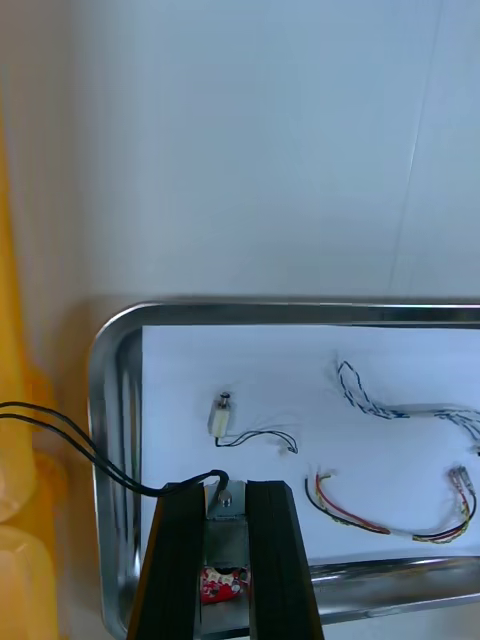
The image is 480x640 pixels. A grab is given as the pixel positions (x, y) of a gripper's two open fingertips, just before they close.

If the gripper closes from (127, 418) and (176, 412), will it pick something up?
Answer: No

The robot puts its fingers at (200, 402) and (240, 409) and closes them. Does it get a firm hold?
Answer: Yes

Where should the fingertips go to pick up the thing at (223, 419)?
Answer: [[193, 412], [242, 417]]

